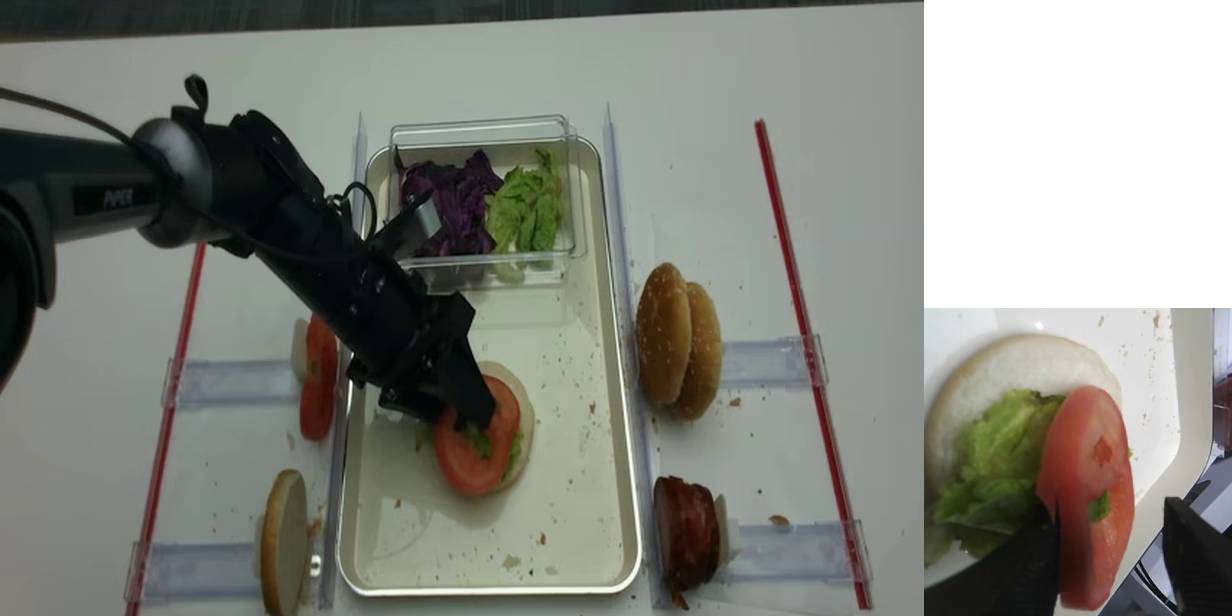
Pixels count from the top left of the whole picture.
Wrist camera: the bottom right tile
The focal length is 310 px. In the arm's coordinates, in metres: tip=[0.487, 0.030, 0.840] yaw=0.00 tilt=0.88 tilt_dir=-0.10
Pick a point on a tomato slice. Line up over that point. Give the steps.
Tomato slice: pixel (1091, 494)
Where the gripper would land: (1117, 519)
Gap right in the picture ~ -0.012 m
Gap up in the picture ~ 0.017 m
Picture right, in the arm's axes = (cos(yaw), sin(yaw)) = (cos(0.00), sin(0.00)) = (1.000, 0.000)
Picture up, in the arm's axes = (-sin(yaw), cos(yaw)) = (0.000, 1.000)
Move = gap right * picture right + gap up * picture up = -0.012 * (1.000, 0.000) + 0.017 * (0.000, 1.000) = (-0.012, 0.017) m
New position = tip + move = (0.487, 0.030) + (-0.012, 0.017) = (0.475, 0.047) m
Distance to move = sqrt((-0.012)**2 + 0.017**2) = 0.021 m
Lined up before the move (within 0.02 m)? 0.021 >= 0.02, so no
